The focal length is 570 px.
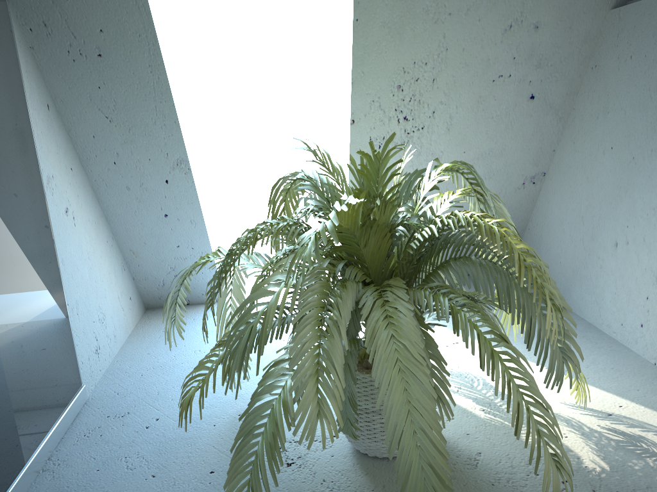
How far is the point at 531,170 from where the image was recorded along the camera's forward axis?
2.62 meters

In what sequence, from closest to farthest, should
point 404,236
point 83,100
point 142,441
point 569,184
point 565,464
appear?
1. point 565,464
2. point 404,236
3. point 142,441
4. point 83,100
5. point 569,184

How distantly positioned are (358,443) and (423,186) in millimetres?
733

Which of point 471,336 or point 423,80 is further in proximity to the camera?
point 423,80

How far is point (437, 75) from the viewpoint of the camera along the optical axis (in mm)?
2162

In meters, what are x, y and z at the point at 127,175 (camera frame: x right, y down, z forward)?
(-0.83, -0.29, 2.35)

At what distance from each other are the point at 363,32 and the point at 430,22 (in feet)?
0.78

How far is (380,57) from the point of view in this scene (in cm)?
207

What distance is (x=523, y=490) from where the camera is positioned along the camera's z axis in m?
1.41

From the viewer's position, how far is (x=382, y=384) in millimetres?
1173

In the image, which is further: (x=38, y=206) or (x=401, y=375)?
(x=38, y=206)

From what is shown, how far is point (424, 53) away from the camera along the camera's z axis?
2085 millimetres

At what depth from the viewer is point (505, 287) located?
4.34 ft

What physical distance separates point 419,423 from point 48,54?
1.69 metres

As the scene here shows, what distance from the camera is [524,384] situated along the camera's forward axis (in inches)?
76.1

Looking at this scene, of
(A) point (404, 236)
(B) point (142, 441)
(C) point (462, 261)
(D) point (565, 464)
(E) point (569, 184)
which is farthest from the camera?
(E) point (569, 184)

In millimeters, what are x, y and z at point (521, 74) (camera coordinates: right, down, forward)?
(750, -666, 2207)

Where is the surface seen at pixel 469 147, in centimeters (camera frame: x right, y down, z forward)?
(61, -43, 246)

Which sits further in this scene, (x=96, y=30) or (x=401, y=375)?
(x=96, y=30)

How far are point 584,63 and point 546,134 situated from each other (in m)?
0.34

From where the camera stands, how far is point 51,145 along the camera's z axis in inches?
78.4

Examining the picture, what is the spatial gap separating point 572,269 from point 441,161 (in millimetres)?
749

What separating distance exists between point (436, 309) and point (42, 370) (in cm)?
124
